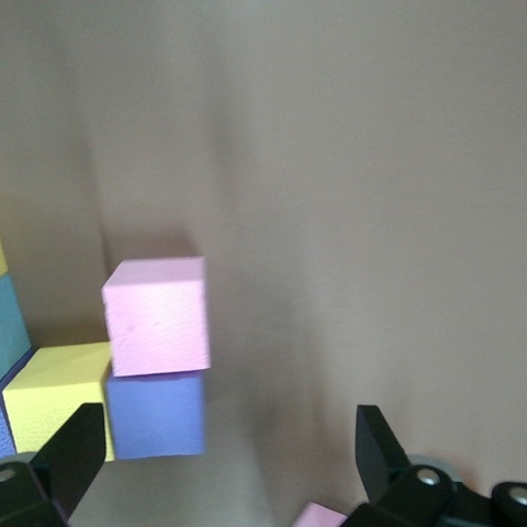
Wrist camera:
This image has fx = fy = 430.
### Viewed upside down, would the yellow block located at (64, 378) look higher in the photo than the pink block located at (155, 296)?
Yes.

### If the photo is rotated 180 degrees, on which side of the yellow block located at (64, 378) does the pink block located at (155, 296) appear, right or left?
Left.

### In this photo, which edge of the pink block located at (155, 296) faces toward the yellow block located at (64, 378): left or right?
Left.

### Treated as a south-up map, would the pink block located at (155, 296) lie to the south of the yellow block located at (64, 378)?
Yes.

